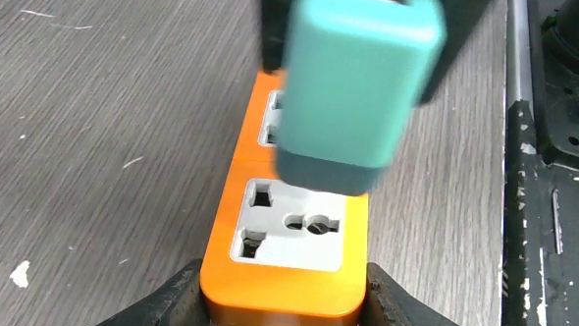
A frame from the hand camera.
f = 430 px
Reading the image from its top edge downward, does the orange socket strip come before the teal plug?
A: yes B: no
Answer: B
After rotating the image 180 degrees, would the teal plug be shown higher than the orange socket strip?
A: no B: yes
Answer: A
